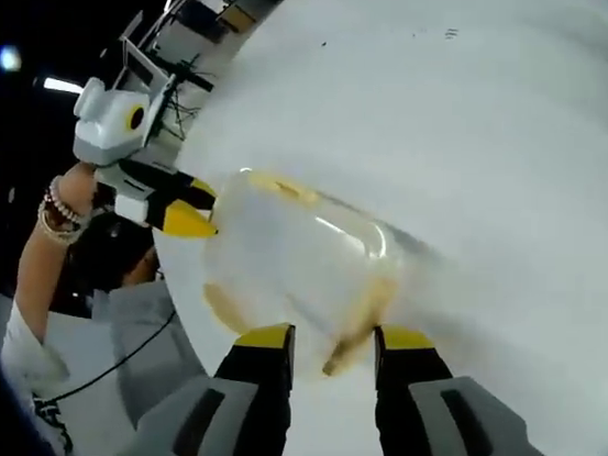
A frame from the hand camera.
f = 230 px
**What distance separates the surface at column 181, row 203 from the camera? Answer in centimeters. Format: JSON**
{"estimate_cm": 17.5}

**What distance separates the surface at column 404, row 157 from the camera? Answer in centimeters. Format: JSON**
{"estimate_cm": 18.2}

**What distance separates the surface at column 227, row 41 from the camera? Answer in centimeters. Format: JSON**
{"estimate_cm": 366.8}

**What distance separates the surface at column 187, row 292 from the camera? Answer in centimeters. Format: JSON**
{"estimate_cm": 40.2}

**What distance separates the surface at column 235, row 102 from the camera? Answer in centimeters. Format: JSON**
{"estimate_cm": 44.6}

